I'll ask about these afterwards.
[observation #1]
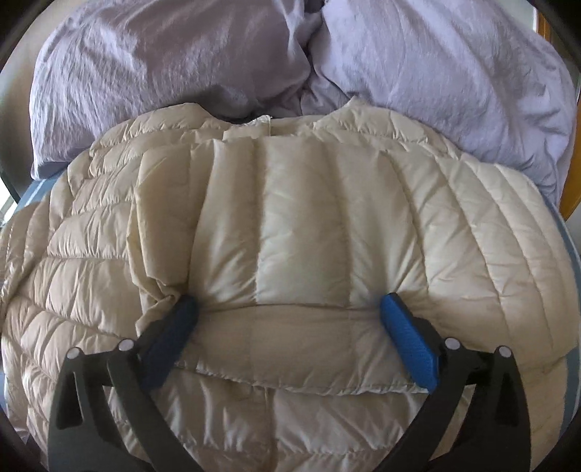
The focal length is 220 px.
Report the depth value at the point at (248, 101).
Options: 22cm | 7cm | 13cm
22cm

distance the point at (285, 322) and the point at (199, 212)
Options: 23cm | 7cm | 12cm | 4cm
7cm

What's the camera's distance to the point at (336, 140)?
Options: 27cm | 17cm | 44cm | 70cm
17cm

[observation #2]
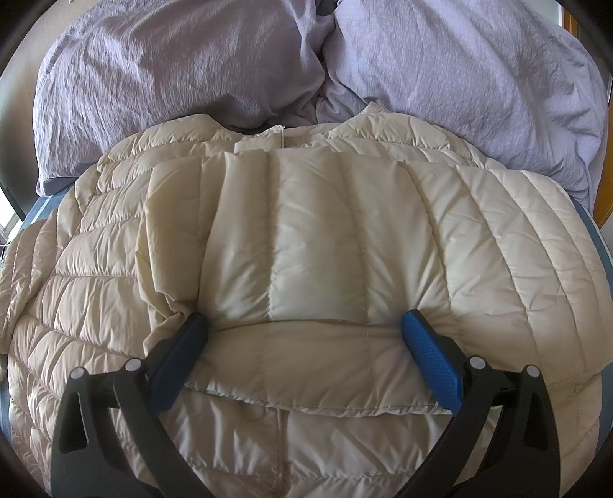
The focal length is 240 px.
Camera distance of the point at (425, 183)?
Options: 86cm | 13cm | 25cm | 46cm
13cm

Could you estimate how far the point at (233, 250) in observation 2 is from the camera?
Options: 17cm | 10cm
10cm

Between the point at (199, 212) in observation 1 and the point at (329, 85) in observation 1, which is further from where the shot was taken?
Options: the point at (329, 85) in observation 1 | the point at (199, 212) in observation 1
the point at (329, 85) in observation 1

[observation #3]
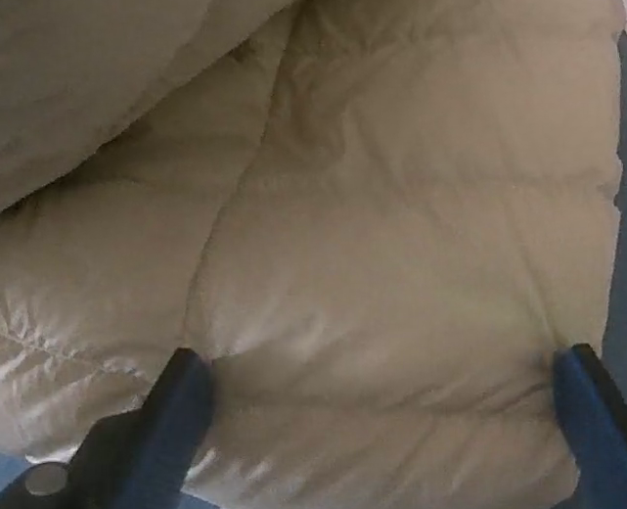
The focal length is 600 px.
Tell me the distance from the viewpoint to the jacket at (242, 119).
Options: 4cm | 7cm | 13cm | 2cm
13cm

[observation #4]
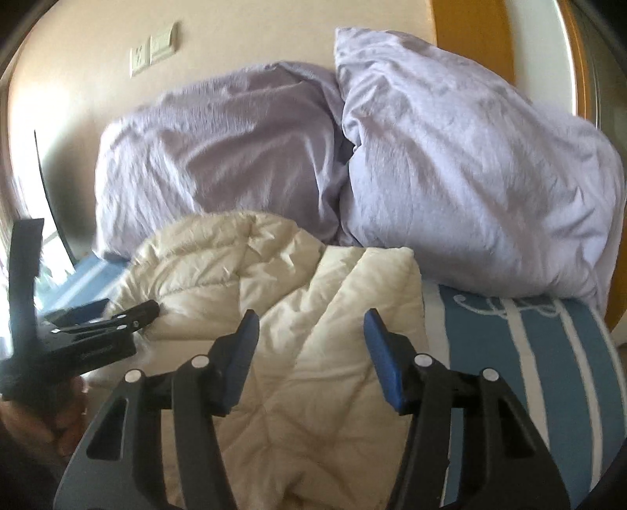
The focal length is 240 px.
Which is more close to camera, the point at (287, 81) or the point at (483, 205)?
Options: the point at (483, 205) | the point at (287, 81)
the point at (483, 205)

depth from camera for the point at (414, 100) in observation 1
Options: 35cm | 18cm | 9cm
18cm

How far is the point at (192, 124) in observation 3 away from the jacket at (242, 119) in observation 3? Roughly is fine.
1cm.

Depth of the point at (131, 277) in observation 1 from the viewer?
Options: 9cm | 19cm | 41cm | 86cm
9cm

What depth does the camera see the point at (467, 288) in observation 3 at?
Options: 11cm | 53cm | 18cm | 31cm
11cm

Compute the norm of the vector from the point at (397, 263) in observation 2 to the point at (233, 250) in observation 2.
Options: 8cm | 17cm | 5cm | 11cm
8cm

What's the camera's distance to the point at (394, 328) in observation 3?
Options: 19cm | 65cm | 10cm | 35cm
10cm

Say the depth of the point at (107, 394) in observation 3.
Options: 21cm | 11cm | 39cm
11cm

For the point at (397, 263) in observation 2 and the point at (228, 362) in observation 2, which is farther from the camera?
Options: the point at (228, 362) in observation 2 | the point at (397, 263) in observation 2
the point at (397, 263) in observation 2

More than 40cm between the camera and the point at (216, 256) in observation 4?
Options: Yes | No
No

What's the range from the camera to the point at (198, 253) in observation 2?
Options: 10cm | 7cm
10cm

